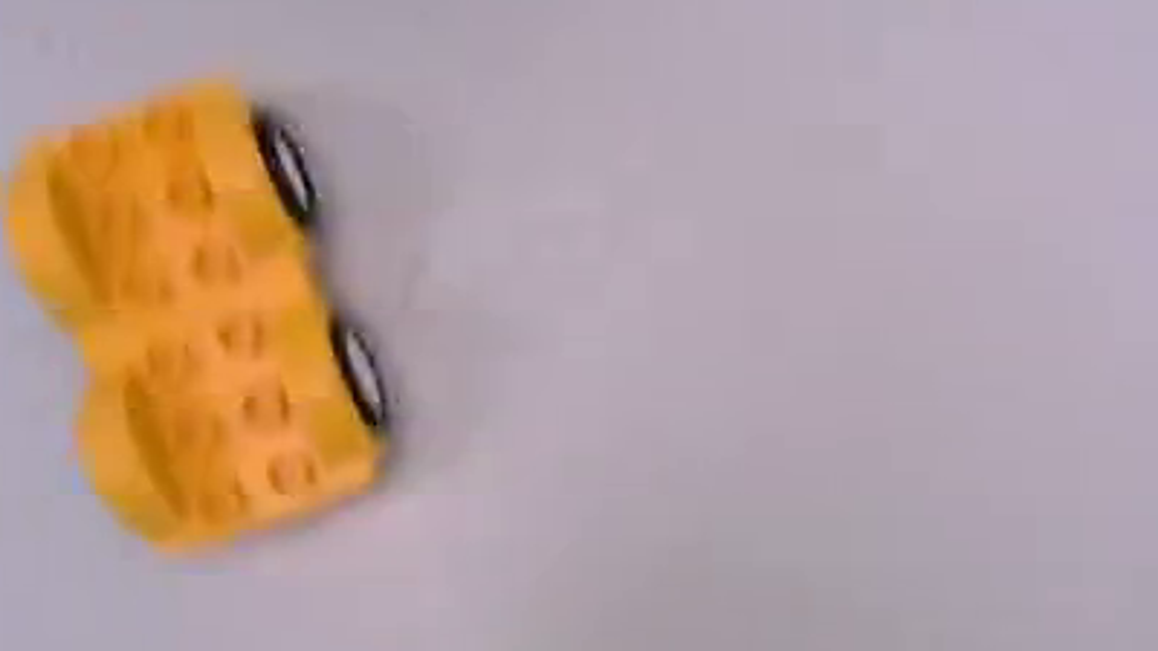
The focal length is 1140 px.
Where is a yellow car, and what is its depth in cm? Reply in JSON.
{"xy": [235, 409], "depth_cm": 23.3}
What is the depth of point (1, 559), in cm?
25.3
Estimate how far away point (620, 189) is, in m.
0.26
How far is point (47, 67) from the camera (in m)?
0.25
